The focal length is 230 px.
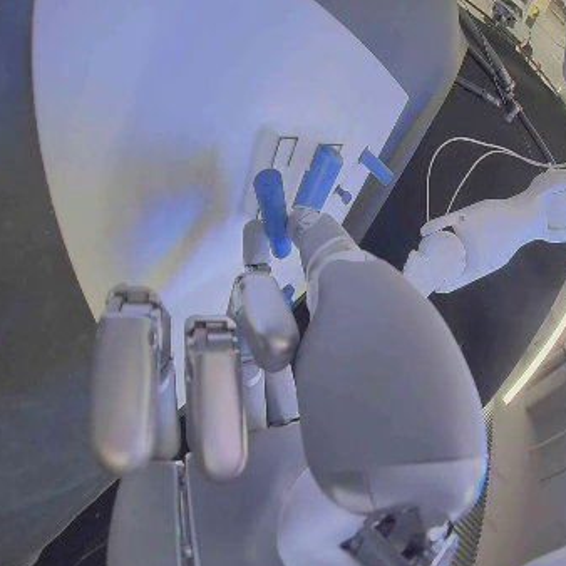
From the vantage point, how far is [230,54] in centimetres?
8.0

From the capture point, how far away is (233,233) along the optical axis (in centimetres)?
17.1

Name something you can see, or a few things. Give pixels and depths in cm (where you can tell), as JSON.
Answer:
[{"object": "peg", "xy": [270, 210]}, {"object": "block", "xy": [319, 180], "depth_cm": 16.2}]

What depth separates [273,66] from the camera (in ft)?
0.326

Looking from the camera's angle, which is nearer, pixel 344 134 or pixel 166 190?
pixel 166 190

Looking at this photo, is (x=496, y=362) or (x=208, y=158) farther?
(x=496, y=362)

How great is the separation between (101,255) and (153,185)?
0.121 feet

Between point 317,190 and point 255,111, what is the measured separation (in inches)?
2.83

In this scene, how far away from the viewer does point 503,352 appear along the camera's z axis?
0.726 metres

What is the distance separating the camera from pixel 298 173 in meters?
0.160

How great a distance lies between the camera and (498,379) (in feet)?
2.501

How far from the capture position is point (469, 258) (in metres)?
0.302

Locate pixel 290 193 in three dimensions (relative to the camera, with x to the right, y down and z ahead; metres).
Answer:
(0.005, -0.056, 0.170)

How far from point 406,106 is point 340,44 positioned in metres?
0.236

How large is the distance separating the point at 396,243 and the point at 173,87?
767 millimetres

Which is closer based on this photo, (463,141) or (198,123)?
(198,123)

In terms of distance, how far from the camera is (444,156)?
538mm

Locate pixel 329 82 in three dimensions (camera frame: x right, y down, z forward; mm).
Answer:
(31, -116, 137)
